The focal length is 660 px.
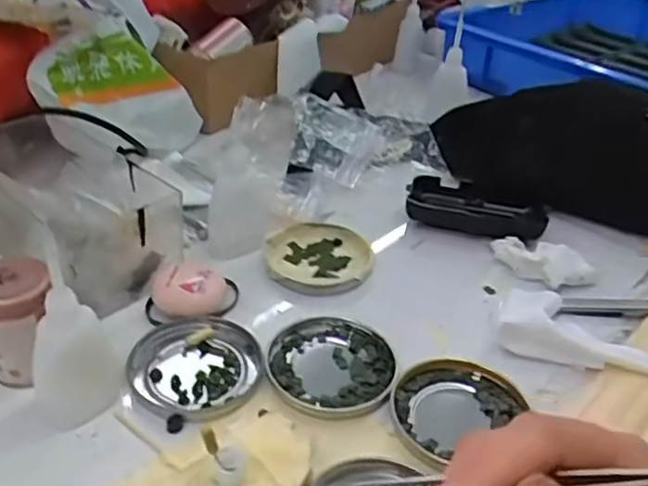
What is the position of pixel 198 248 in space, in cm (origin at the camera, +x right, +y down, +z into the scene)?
(-9.9, 0.4, 51.6)

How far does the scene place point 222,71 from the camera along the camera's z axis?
65.3cm

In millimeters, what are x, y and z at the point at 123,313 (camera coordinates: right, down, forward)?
(-135, 47, 440)

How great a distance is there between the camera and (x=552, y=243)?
51.1cm

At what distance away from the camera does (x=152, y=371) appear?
0.39m

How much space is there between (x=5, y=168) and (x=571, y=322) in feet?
1.51

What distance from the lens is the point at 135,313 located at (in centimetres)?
43.8

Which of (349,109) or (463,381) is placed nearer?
(463,381)

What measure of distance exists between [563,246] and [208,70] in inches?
14.59

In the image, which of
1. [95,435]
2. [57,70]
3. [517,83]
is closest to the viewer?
[95,435]

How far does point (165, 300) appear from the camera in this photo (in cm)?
42.9

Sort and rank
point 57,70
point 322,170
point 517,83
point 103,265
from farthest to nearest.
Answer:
point 517,83, point 322,170, point 57,70, point 103,265

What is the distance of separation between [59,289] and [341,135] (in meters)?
0.36

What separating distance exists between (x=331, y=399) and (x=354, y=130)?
0.33 meters

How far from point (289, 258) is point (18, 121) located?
249 millimetres

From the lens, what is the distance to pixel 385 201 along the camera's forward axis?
1.948 ft

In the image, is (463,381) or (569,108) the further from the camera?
(569,108)

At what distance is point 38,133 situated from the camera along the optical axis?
53.1cm

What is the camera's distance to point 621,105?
1.761 feet

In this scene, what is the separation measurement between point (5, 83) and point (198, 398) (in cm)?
34.3

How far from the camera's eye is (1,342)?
0.36 metres

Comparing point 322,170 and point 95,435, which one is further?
point 322,170

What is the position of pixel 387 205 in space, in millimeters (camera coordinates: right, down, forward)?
(57, -34, 593)
